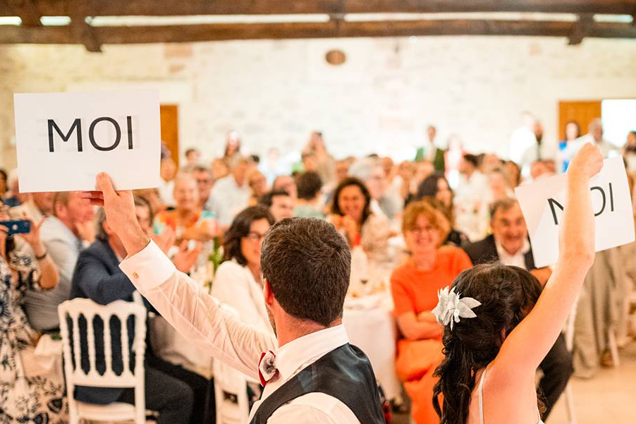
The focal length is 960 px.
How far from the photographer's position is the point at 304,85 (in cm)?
1456

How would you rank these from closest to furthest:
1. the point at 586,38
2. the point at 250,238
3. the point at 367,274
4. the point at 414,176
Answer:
the point at 250,238 → the point at 367,274 → the point at 414,176 → the point at 586,38

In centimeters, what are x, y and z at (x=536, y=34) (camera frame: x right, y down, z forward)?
(270, -220, 1173)

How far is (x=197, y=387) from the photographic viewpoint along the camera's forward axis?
13.1ft

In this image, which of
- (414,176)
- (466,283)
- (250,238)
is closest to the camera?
(466,283)

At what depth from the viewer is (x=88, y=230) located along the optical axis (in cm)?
452

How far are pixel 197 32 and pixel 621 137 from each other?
6.52m

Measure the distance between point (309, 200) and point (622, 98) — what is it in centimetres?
953

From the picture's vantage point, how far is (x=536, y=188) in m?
2.40

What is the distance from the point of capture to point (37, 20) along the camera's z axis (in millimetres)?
9835

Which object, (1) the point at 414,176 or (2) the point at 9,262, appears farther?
(1) the point at 414,176

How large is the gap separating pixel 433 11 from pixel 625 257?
4582 mm

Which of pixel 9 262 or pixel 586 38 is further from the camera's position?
pixel 586 38

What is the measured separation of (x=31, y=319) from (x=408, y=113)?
10.8 metres

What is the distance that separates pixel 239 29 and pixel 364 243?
742 centimetres

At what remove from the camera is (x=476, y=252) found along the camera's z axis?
4.60 metres

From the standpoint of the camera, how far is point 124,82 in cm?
1452

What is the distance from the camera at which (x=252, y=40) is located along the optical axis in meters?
13.8

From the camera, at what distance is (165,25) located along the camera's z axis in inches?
489

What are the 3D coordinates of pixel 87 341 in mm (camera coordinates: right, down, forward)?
(-873, 494, 3729)

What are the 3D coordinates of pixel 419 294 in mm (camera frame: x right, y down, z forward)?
(442, 360, 4146)

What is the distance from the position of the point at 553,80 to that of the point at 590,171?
13.0 meters
